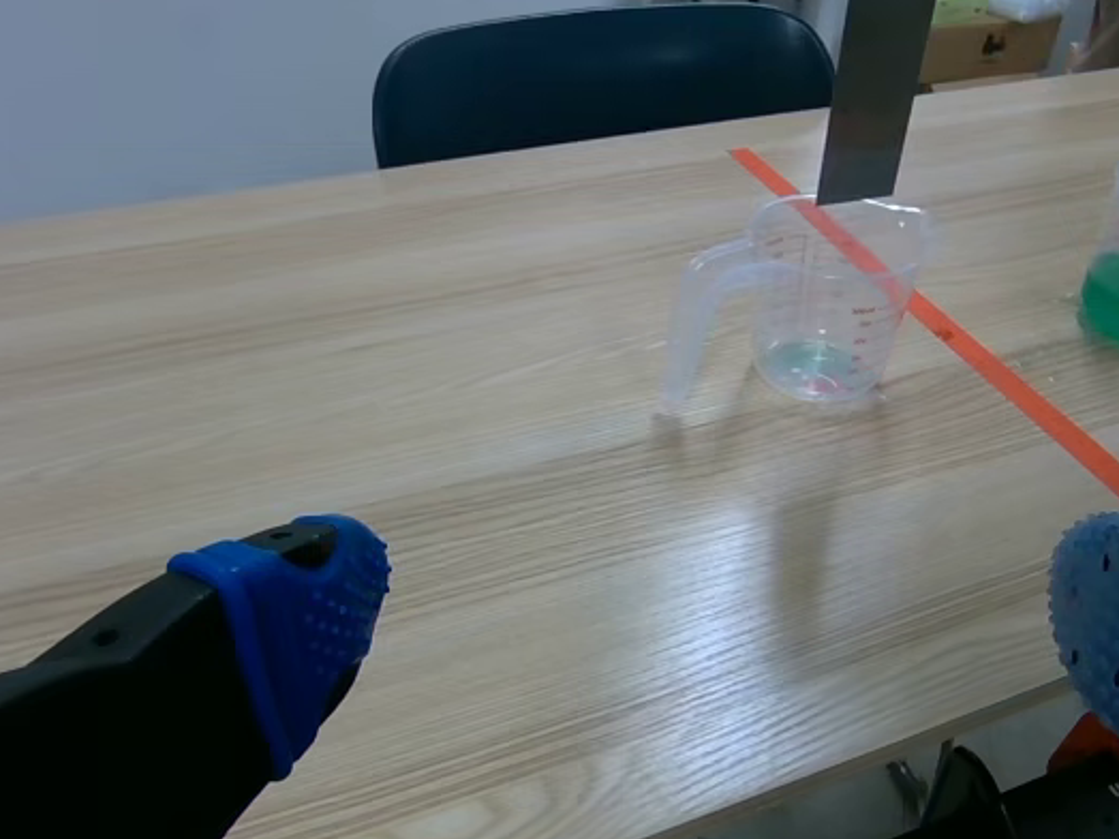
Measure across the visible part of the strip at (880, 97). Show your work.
True span ≈ 3.3 cm
Edge pixels: (833, 89), (911, 103)
Span in the image = √((911 − 833)² + (103 − 89)²) = 79 px
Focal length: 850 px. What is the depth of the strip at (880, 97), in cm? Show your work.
Depth = focal length × true span / span in the image = 850 × 3.3 / 79 = 35.5 cm
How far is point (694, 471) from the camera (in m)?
0.425
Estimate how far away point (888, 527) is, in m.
0.399
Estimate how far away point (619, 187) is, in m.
0.658
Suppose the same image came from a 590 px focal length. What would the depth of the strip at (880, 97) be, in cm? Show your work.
Depth = focal length × true span / span in the image = 590 × 3.3 / 79 = 24.6 cm
